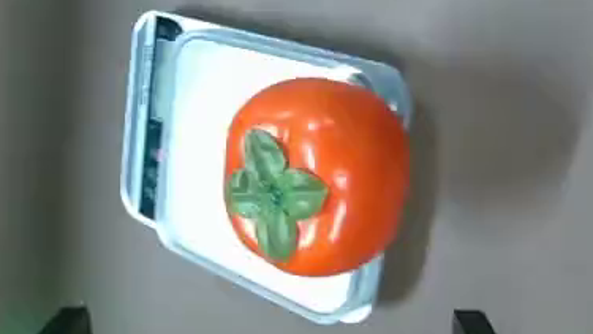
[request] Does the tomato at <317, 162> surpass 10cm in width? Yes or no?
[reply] no
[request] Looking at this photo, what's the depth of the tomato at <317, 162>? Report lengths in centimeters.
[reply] ~24.1cm
